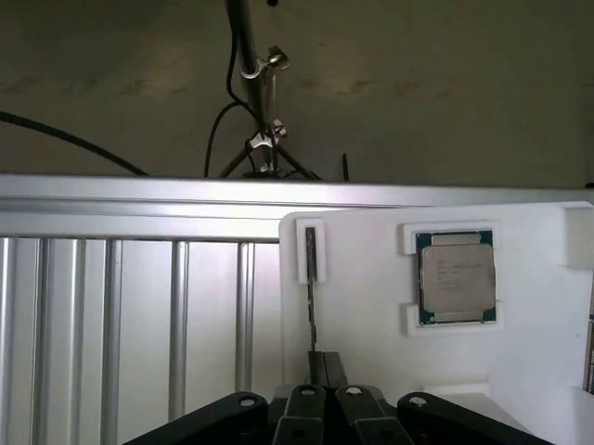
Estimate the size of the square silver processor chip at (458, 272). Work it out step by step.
Real span ≈ 4.4 cm
Opposite edges: (458, 245), (458, 321)
Apparent span = 321 - 245 = 76 px
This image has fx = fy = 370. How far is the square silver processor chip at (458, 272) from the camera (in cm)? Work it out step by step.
Depth = focal length · real span / apparent span = 370 · 4.4 / 76 = 21.4 cm
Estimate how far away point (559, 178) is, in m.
1.13
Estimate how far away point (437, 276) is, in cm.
20.5
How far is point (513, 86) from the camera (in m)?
1.14
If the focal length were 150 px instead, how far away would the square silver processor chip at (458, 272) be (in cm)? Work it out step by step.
Depth = focal length · real span / apparent span = 150 · 4.4 / 76 = 8.7 cm
